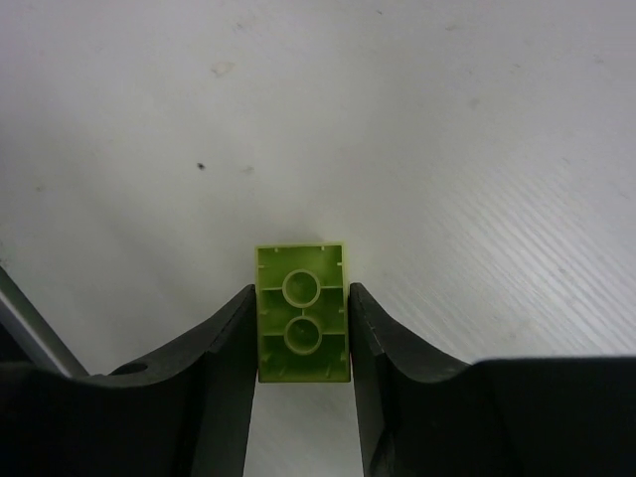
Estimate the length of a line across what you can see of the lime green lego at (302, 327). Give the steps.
Actual size ≈ 4.5 cm
Opposite edges: (300, 244), (304, 381)
Apparent size = √((304 - 300)² + (381 - 244)²) = 137 px
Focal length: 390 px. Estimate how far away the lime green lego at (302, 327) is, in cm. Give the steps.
Distance = focal length · actual size / apparent size = 390 · 4.5 / 137 = 12.8 cm
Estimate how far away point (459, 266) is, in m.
0.150
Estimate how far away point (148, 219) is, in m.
0.170
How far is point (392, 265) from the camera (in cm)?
15.4
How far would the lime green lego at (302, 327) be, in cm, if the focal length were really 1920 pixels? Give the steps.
Distance = focal length · actual size / apparent size = 1920 · 4.5 / 137 = 63.1 cm
